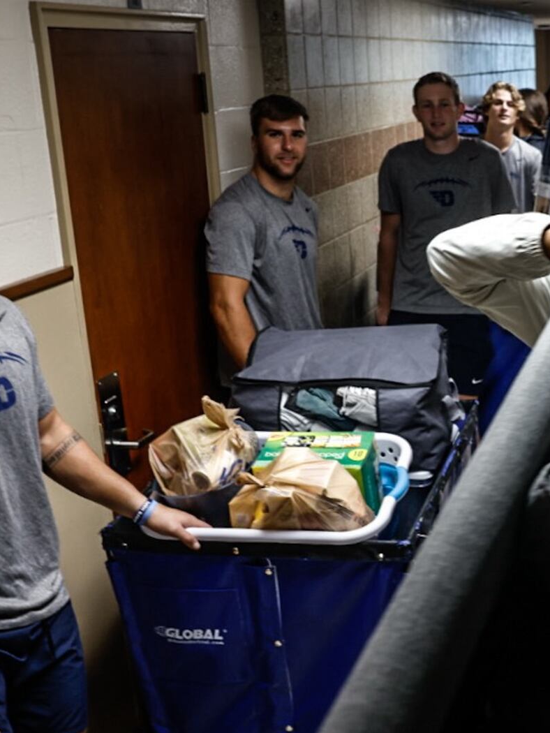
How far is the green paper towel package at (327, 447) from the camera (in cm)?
228.9
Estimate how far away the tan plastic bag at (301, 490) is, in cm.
216.4
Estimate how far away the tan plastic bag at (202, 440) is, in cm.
231.8
